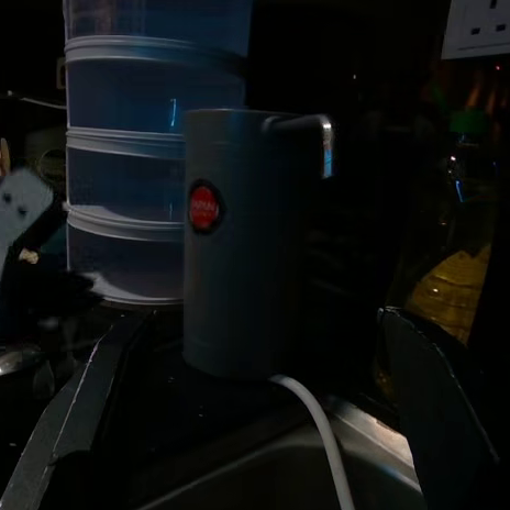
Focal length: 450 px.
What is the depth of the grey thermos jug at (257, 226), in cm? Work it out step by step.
Actual span ~ 23.3 cm
Edge pixels: (256, 378), (258, 111)
Apparent span = sqrt((258 - 256)**2 + (378 - 111)**2) = 267 px
Distance = focal length * actual span / apparent span = 450 * 23.3 / 267 = 39.3 cm
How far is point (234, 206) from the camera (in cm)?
37.0
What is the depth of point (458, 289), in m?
0.375
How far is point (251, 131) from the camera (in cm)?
35.5
